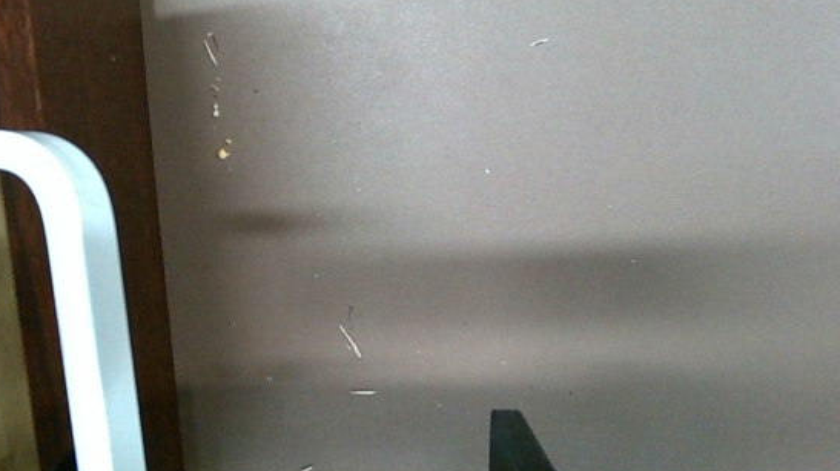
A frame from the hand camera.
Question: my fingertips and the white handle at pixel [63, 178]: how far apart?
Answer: 9.7 cm.

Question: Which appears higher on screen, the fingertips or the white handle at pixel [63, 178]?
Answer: The white handle at pixel [63, 178].

